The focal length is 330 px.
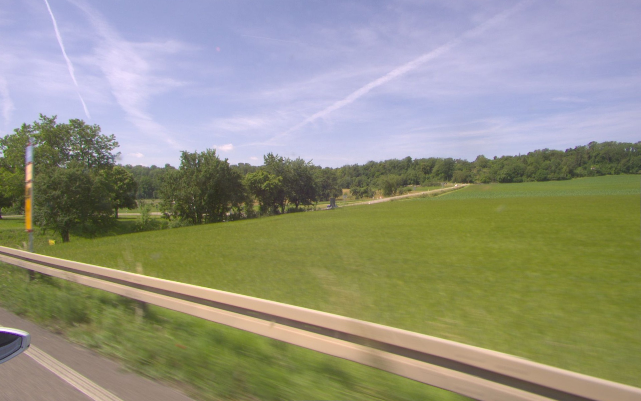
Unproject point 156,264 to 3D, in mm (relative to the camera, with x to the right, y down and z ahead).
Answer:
(-7803, 2651, 15517)

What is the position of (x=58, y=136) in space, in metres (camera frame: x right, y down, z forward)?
(-39.95, -10.33, 49.96)

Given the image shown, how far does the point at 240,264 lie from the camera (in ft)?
48.2

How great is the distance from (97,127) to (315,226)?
160ft

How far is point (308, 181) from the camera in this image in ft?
195

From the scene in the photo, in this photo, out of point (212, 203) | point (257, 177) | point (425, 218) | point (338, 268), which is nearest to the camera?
point (338, 268)

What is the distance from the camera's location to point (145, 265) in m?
15.6

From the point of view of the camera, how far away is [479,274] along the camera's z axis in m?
11.2

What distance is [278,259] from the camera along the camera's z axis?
15552 millimetres

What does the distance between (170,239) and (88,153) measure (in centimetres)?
4161

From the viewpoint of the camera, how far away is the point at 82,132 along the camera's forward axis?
175 feet

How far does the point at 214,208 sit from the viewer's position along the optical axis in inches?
1708

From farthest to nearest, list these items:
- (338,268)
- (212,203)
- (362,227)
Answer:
(212,203), (362,227), (338,268)

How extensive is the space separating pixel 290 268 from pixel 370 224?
18511 mm

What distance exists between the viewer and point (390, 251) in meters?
16.2

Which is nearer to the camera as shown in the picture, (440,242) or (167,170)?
(440,242)

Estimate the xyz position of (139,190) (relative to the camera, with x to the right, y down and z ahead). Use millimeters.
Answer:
(-43995, -3813, 79276)

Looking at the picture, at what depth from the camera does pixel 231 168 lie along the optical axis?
46561mm

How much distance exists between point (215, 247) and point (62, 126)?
47.2 metres

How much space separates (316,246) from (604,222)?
73.0 ft

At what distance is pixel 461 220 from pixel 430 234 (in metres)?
11.8

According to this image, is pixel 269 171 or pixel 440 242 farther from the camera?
pixel 269 171

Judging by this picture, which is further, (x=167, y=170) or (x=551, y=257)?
(x=167, y=170)
